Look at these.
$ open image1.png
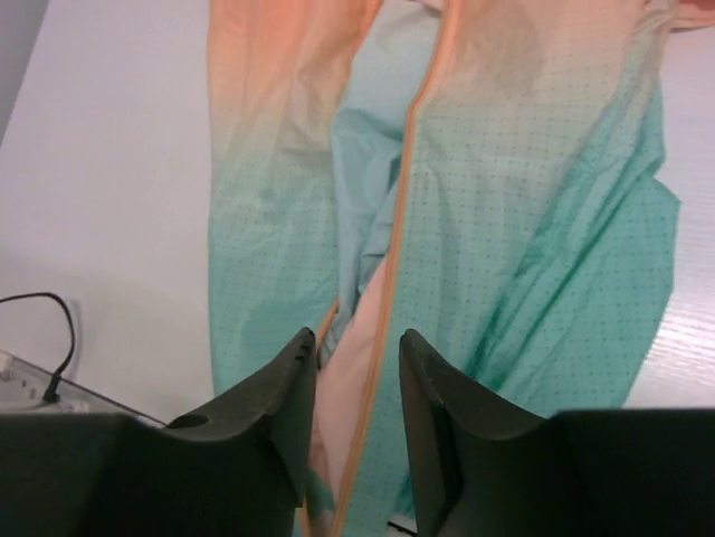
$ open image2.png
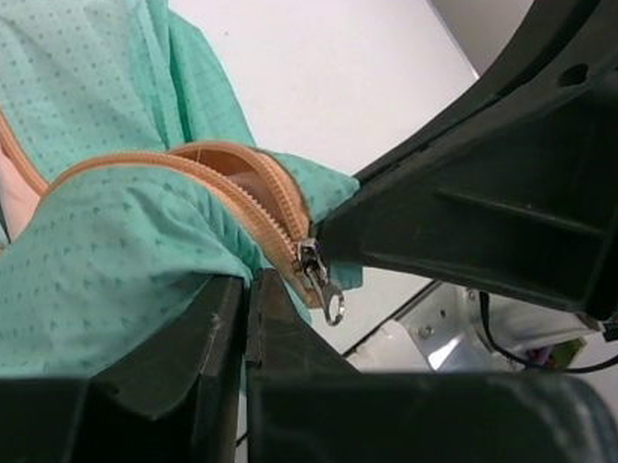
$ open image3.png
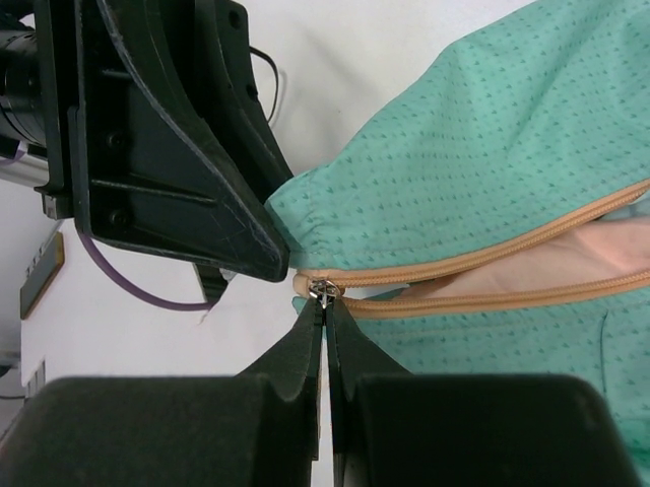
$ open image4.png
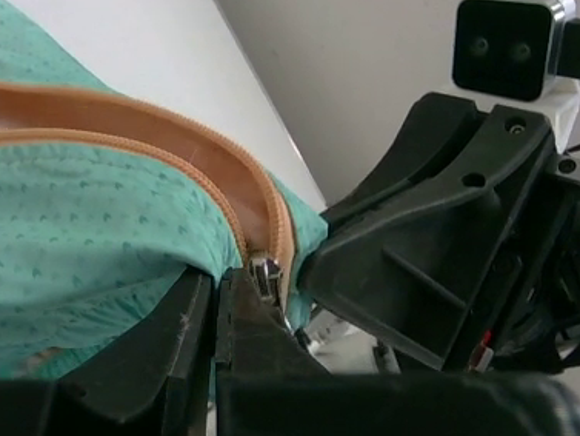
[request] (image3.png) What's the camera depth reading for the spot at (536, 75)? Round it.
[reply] Roughly 21 cm.
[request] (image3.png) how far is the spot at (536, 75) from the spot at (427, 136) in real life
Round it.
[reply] approx 7 cm
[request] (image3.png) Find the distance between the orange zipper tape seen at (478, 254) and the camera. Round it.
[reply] Estimated at 19 cm.
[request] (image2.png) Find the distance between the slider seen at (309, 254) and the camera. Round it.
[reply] That's 16 cm.
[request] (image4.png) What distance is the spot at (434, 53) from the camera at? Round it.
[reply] Roughly 73 cm from the viewpoint.
